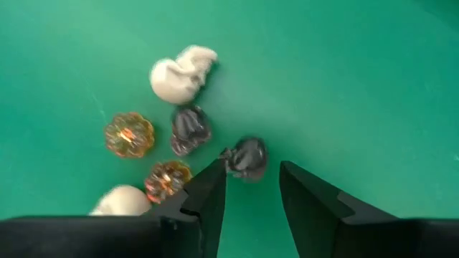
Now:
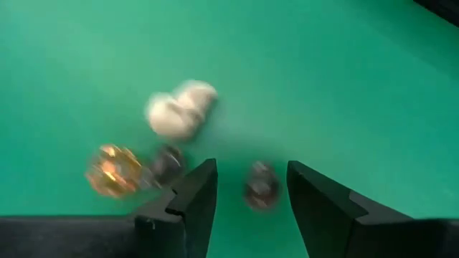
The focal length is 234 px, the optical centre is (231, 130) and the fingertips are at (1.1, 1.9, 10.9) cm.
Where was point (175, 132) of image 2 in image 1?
[178, 98]
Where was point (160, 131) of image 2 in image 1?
[164, 96]
